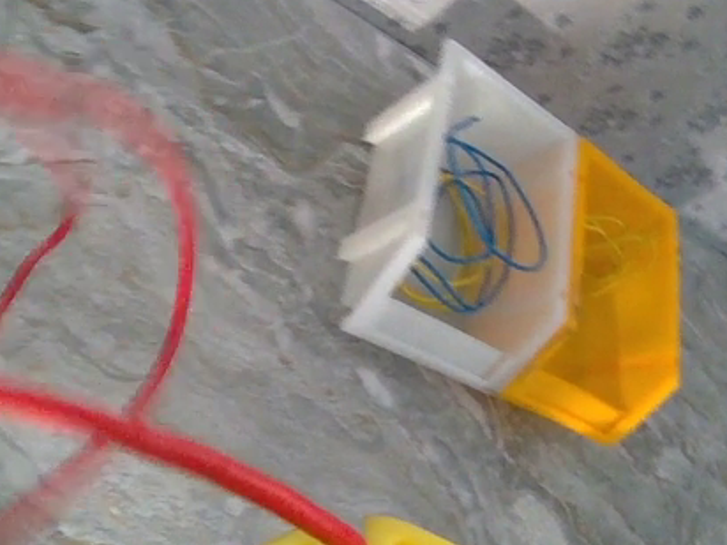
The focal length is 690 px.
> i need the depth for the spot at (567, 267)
I'd estimate 43.4 cm.
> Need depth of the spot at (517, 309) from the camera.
It's 44.0 cm away.
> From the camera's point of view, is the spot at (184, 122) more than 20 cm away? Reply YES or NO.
YES
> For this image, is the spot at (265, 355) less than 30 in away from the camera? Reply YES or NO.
YES
